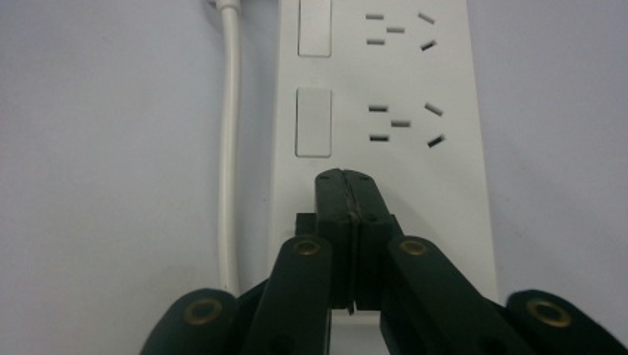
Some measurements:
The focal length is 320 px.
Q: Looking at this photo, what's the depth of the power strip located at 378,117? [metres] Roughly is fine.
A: Roughly 0.13 m
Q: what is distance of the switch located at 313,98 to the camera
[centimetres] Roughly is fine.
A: Roughly 13 cm
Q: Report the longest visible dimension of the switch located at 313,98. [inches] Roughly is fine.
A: Roughly 1 in
